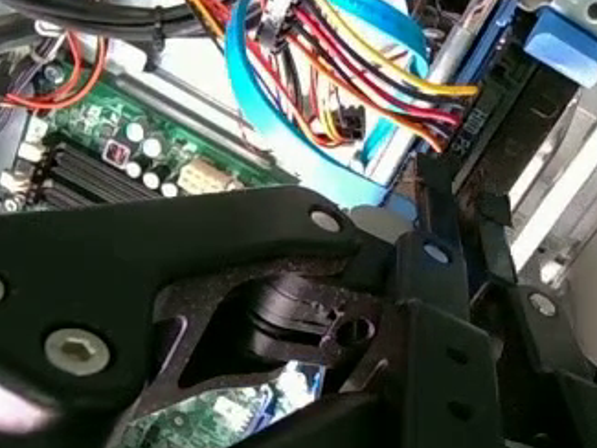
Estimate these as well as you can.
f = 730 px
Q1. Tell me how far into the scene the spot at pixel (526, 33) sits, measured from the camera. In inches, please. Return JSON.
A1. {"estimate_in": 6.1}

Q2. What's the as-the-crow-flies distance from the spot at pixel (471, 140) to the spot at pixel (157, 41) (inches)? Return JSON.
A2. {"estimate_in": 6.0}

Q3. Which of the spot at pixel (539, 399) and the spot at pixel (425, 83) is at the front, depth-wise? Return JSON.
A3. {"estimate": "spot at pixel (539, 399)"}

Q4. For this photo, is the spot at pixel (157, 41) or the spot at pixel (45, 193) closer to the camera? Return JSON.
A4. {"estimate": "spot at pixel (157, 41)"}

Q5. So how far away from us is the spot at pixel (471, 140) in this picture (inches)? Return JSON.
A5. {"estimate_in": 6.5}

